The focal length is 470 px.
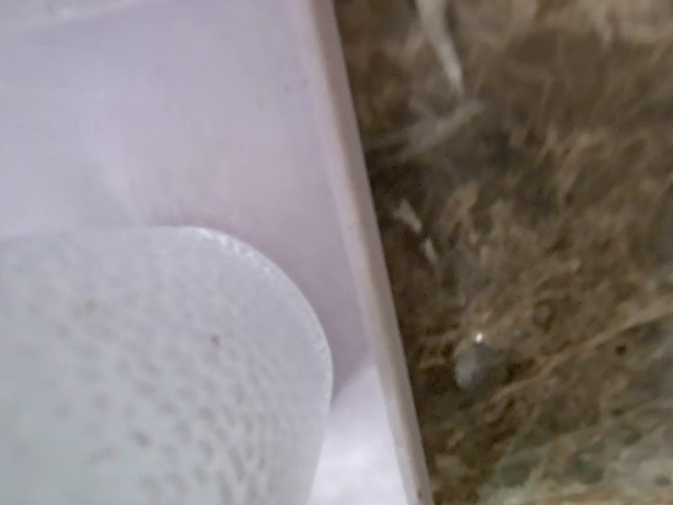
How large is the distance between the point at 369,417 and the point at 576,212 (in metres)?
0.055

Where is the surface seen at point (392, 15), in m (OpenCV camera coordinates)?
(0.008, -0.030, 0.068)

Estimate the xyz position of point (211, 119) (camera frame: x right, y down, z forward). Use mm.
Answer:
(-19, -20, 86)

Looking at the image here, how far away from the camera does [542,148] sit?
6.4cm

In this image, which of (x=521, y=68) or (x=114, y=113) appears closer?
(x=521, y=68)

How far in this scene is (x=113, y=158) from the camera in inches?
3.81

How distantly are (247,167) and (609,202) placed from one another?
5.9 cm

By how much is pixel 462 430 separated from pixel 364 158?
0.166 feet

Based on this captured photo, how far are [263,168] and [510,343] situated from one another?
5.0cm

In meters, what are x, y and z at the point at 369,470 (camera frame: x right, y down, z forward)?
(0.008, 0.044, 0.099)

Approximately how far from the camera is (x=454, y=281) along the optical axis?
7.7cm

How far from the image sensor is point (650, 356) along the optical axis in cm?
6.6

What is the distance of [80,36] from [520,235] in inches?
2.97

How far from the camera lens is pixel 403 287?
3.19 inches

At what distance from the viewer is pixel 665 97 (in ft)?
0.182

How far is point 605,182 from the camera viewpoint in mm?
62

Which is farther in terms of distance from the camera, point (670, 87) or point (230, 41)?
point (230, 41)

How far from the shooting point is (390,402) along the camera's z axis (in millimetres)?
89

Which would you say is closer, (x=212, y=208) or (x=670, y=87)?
(x=670, y=87)

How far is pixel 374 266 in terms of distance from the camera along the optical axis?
3.19 inches
